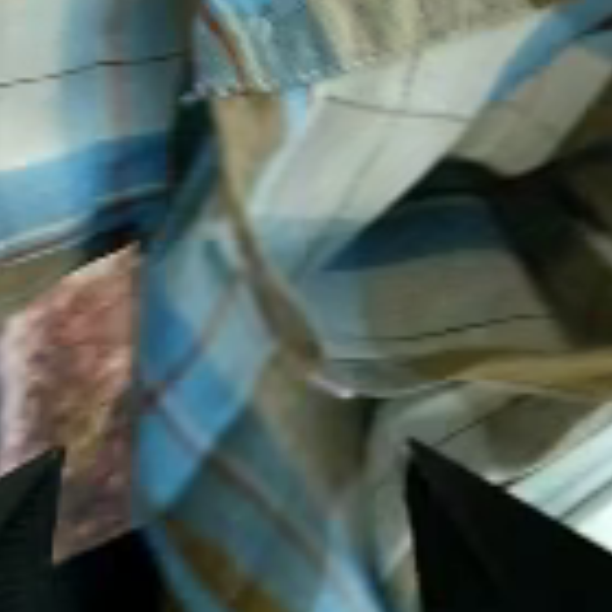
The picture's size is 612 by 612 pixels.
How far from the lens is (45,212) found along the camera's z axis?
31.1cm

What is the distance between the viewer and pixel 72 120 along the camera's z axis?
0.318 m

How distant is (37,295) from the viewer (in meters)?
0.308

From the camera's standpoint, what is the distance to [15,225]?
0.302 metres

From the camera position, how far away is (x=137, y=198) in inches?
13.41

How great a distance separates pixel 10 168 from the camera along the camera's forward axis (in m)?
0.300

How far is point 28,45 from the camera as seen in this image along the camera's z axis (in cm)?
30.4

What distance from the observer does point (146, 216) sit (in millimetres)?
344
